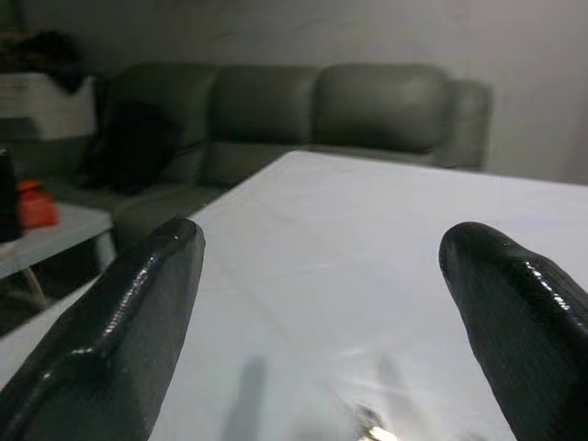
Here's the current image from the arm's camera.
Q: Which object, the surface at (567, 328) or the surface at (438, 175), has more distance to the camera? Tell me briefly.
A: I think the surface at (438, 175).
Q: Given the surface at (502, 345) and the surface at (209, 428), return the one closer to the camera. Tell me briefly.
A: The surface at (502, 345) is closer to the camera.
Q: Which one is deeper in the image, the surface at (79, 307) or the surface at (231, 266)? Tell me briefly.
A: My answer is the surface at (231, 266).
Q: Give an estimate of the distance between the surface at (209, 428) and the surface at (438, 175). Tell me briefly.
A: About 0.77 meters.
